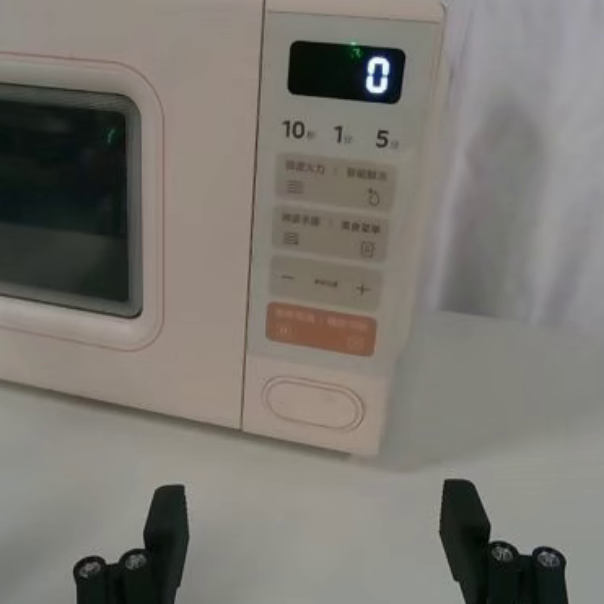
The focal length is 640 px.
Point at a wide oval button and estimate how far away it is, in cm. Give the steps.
Location: (315, 401)
Endpoints: (262, 392), (362, 414)
Span in pixels = sqrt((362 - 262)^2 + (414 - 392)^2) = 102 px
True span: about 5.8 cm
Depth = focal length * true span / span in pixels = 640 * 5.8 / 102 = 36.4 cm
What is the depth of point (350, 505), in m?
0.35
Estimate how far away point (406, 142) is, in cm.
29.9
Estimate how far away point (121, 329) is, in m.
0.38
